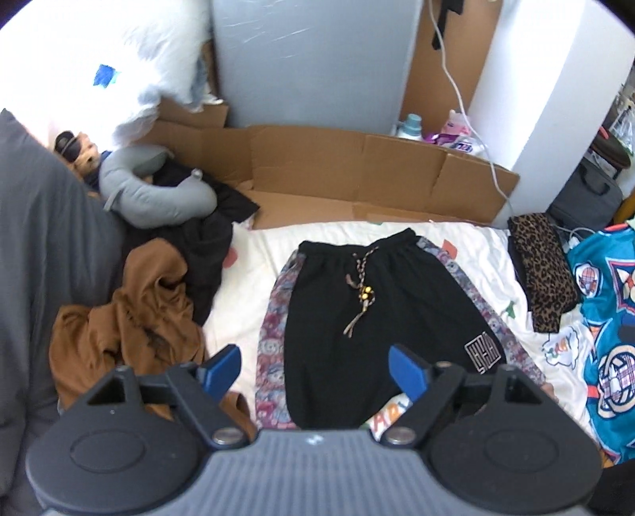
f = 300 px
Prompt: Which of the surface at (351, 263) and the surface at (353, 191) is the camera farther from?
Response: The surface at (353, 191) lies farther out.

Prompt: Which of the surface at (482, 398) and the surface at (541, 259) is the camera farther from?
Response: The surface at (541, 259) lies farther out.

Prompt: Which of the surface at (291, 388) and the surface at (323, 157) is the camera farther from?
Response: The surface at (323, 157) lies farther out.

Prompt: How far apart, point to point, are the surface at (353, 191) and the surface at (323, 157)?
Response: Somewhere around 13.3 cm.

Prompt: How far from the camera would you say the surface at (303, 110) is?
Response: It's roughly 62.0 cm from the lens.

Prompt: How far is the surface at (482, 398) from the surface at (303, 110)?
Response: 70.5 cm

